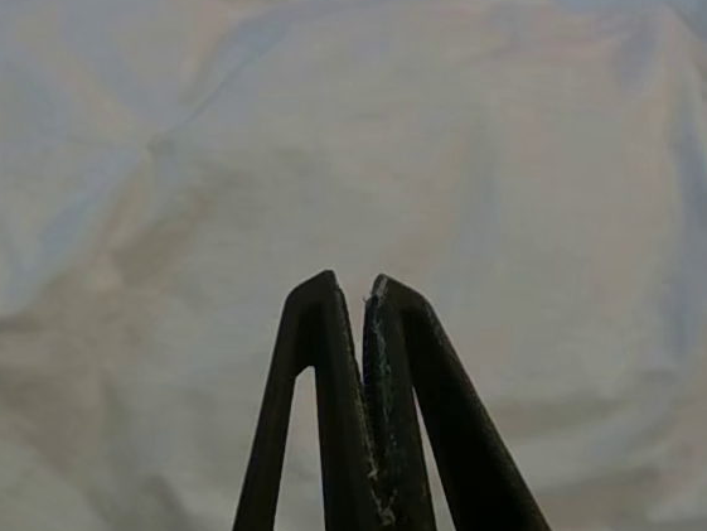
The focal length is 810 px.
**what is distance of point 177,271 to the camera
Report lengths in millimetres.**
429 mm

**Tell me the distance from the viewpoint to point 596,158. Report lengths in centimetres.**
45.7 cm

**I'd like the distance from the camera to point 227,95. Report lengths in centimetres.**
47.2 cm

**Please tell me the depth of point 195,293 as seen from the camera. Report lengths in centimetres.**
42.6 cm

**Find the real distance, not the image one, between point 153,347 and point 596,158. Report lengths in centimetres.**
26.0 cm

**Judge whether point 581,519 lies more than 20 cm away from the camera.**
yes

